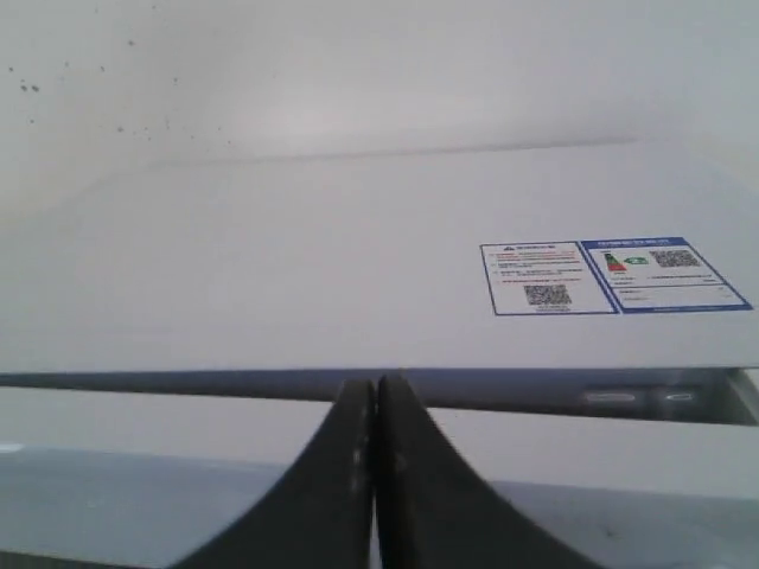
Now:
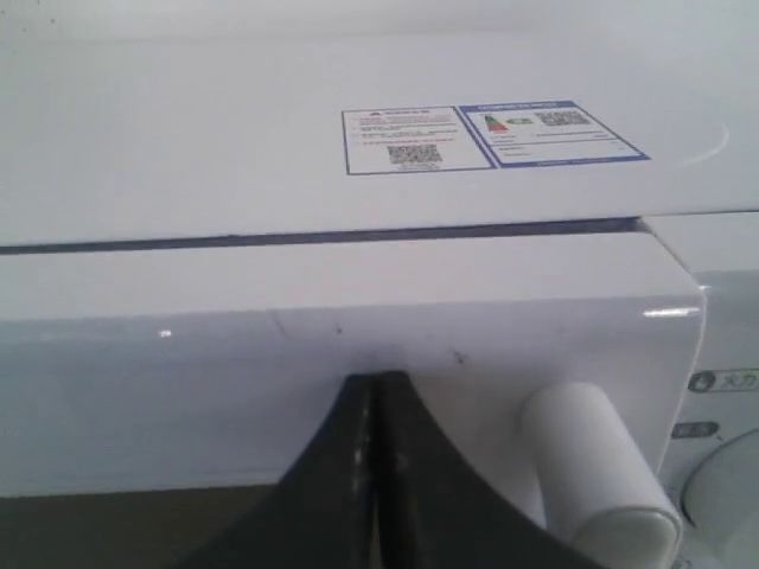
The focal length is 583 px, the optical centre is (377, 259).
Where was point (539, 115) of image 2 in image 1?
[653, 254]
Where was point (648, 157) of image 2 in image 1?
[751, 306]
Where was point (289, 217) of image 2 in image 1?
[457, 358]
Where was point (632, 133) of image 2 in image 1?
[737, 279]
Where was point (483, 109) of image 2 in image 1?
[602, 245]
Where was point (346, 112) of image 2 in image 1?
[484, 246]
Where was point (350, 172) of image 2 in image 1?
[497, 312]
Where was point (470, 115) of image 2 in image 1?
[591, 252]
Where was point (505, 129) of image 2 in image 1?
[624, 270]
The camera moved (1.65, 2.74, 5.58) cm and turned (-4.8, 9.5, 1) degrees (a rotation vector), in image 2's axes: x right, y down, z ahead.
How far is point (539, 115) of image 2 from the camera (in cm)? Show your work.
Match in image 1: (653, 254)
Lens distortion: small
With the camera's turn undone = (653, 254) rotated by (4.8, -9.5, -1) degrees = (543, 203)
Disparity in y = 203 - 115 = 88 px
Pixels from centre = 203 - 259 = -56 px
Depth = (focal length * move down - pixels from centre * move ahead) / disparity = (583 * 2.74 - (-56) * 5.58) / 88 = (1597.42 - (-312.48)) / 88 = 1909.9 / 88 = 21.7 cm
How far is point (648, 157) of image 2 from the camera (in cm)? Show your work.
Match in image 1: (751, 306)
Lens distortion: small
With the camera's turn undone = (751, 306) rotated by (4.8, -9.5, -1) degrees = (626, 250)
Disparity in y = 250 - 157 = 93 px
Pixels from centre = 250 - 259 = -9 px
Depth = (focal length * move down - pixels from centre * move ahead) / disparity = (583 * 2.74 - (-9) * 5.58) / 93 = (1597.42 - (-50.22)) / 93 = 1647.64 / 93 = 17.7 cm
